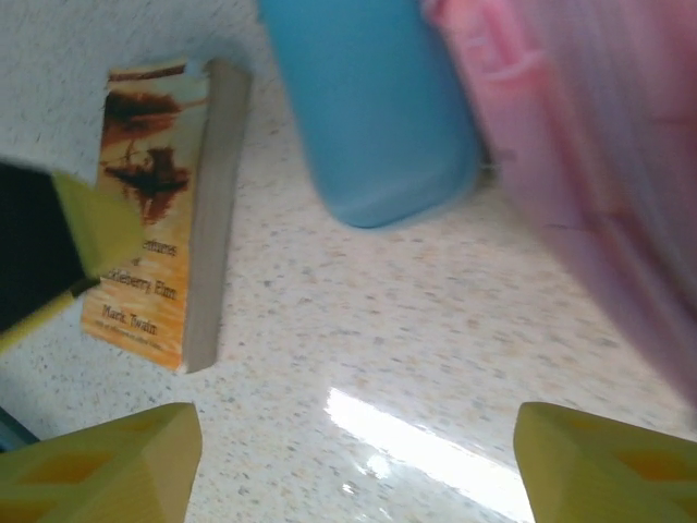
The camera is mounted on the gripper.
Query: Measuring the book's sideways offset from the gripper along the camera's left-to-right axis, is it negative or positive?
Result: negative
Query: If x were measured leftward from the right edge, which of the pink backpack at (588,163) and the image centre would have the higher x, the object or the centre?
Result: the centre
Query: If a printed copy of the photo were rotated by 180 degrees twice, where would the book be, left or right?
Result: left
